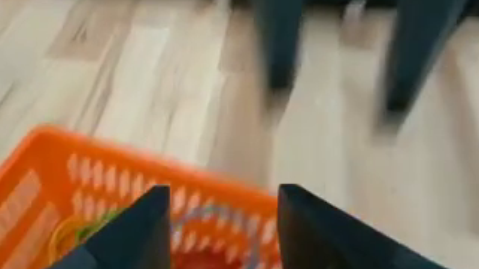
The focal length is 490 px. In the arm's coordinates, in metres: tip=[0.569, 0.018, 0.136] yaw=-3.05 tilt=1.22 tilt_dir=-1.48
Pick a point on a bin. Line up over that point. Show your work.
Bin: at (48, 193)
Spot straight below the gripper: (229, 207)
Gap right in the picture ≈ -0.079 m
Gap up in the picture ≈ 0.091 m
Picture right, in the arm's axes = (cos(yaw), sin(yaw)) = (cos(-3.05), sin(-3.05)) = (-0.996, -0.091)
Picture up, in the arm's axes = (-sin(yaw), cos(yaw)) = (0.091, -0.996)
Move = gap right × picture right + gap up × picture up = -0.079 × (-0.996, -0.091) + 0.091 × (0.091, -0.996) = (0.087, -0.083) m
New position = tip + move = (0.569, 0.018) + (0.087, -0.083) = (0.656, -0.065) m
Distance to move = √(0.087² + (-0.083)²) = 0.120 m
Lined up before moving (within 0.02 m)? 0.120 ≥ 0.02, so no
